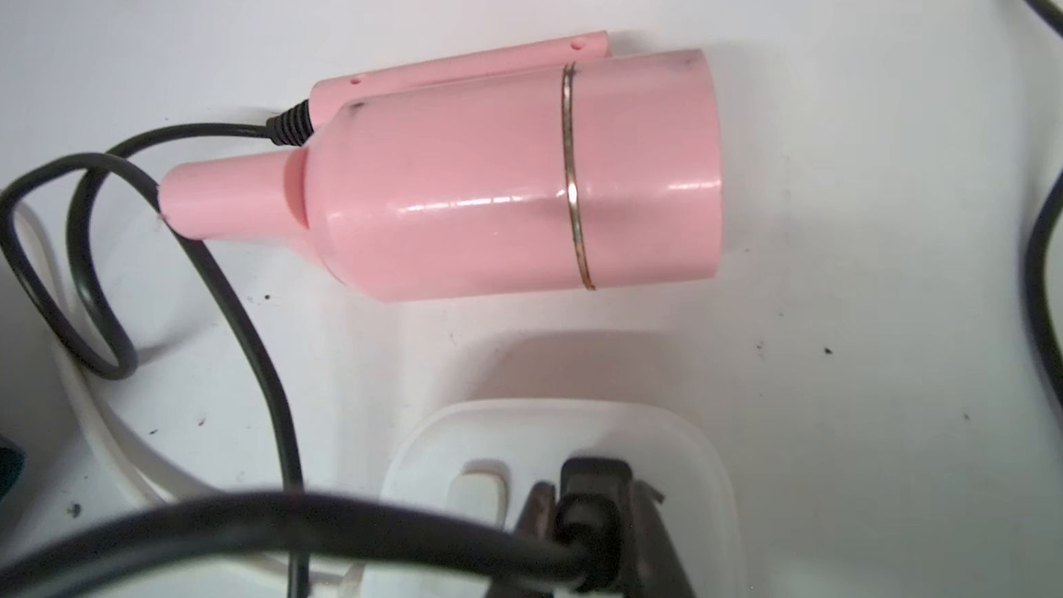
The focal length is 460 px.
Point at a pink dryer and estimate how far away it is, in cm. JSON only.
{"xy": [505, 179], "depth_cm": 12.2}
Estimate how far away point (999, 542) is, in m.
0.130
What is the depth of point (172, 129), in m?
0.228
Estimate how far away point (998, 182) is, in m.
0.169
